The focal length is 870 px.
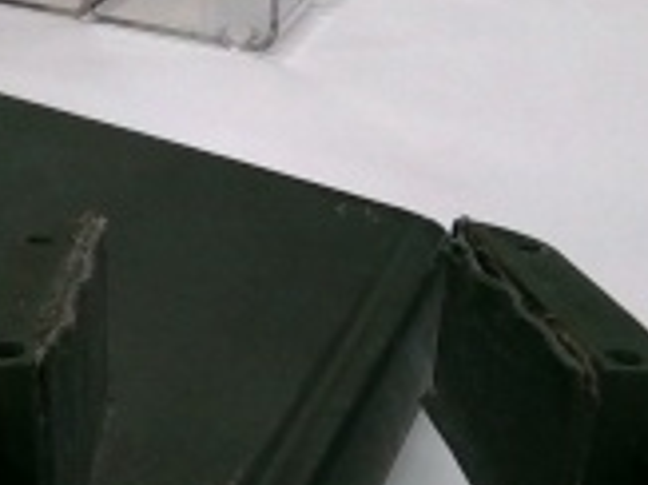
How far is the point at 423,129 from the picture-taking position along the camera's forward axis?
0.281 m

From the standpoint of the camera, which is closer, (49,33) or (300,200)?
(300,200)

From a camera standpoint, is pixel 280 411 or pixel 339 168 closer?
pixel 280 411

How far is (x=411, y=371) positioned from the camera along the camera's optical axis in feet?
0.543

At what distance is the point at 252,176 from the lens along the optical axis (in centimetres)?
19.2

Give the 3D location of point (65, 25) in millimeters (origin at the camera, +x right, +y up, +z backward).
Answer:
(-101, 85, -330)

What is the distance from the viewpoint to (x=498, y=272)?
0.308 feet

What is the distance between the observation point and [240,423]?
0.139 metres

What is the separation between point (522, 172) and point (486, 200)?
0.020 metres

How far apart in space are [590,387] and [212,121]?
0.218 meters

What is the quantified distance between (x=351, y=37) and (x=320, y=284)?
0.183 metres

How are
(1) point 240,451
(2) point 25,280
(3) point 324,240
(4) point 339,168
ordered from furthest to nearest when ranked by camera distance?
(4) point 339,168, (3) point 324,240, (1) point 240,451, (2) point 25,280

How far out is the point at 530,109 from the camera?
29.4 centimetres

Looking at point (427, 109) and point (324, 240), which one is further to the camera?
point (427, 109)

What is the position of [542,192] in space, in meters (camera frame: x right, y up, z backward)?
(0.061, 0.014, -0.257)

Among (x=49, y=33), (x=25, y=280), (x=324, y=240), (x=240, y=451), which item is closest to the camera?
(x=25, y=280)

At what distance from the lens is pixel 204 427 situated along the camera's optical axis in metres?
0.138

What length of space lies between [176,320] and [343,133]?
0.438ft

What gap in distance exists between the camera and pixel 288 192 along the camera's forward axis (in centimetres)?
18.8

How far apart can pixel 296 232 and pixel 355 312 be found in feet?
0.083

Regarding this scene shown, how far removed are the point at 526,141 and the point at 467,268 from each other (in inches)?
7.45

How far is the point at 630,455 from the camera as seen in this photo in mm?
76

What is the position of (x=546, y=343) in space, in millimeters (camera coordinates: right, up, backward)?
(20, -9, -81)
